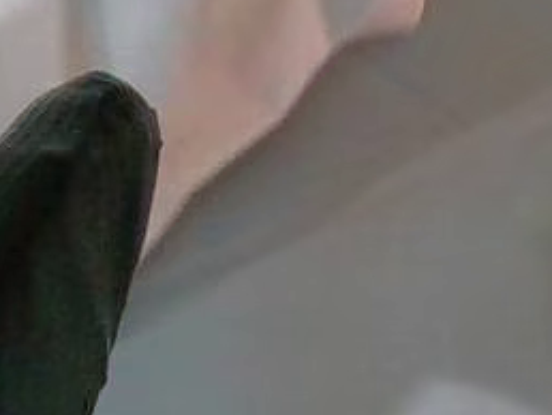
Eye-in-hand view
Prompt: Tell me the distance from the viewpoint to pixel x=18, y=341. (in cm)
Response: 7.2 centimeters

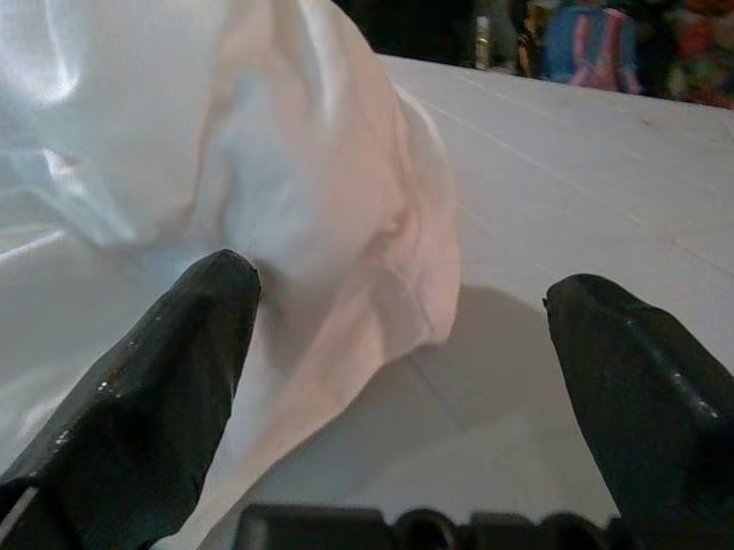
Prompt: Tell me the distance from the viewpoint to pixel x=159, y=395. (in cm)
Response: 6.1 centimeters

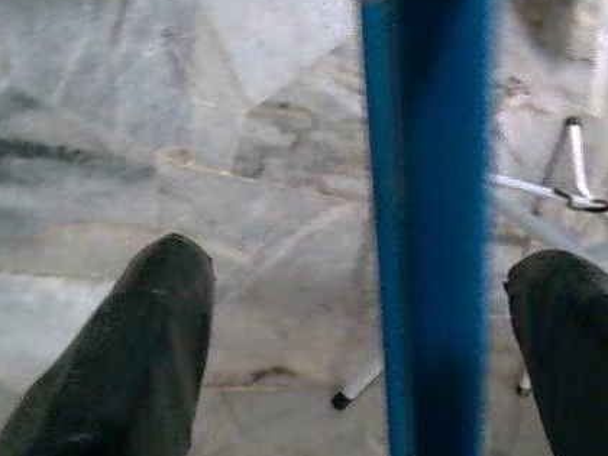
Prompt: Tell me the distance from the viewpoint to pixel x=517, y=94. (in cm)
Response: 116.8 centimeters

